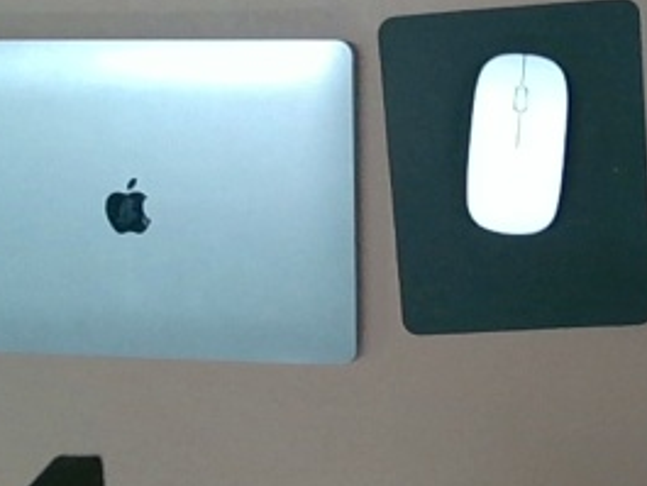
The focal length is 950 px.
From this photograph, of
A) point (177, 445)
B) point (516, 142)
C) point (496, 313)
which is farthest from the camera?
point (177, 445)

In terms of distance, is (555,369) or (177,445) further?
(177,445)

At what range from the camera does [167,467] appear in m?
0.682

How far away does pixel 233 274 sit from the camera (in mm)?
633

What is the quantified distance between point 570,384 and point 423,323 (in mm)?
104

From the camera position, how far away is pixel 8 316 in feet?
2.214

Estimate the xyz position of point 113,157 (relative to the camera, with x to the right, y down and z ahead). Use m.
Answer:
(-0.134, -0.056, 0.631)

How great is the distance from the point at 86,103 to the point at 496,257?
0.925 feet

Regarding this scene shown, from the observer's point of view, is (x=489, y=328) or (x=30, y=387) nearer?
(x=489, y=328)

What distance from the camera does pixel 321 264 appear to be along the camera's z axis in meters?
0.619

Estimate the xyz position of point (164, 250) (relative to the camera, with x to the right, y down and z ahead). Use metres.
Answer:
(-0.101, 0.004, 0.638)

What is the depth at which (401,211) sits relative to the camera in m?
0.610

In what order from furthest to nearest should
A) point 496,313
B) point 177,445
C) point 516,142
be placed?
point 177,445
point 496,313
point 516,142

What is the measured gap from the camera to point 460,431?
2.085ft

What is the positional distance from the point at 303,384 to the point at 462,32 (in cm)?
25.5

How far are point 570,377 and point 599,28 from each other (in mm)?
226

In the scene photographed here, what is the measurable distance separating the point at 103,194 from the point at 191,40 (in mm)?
116

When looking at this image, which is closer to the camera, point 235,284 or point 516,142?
point 516,142

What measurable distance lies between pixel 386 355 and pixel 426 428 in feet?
0.184

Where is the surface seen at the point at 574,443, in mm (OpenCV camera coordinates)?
(166, 132, 622)

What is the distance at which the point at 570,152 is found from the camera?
0.580 metres

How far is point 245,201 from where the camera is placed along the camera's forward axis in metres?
0.619

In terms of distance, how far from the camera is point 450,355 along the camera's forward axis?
62.6 cm
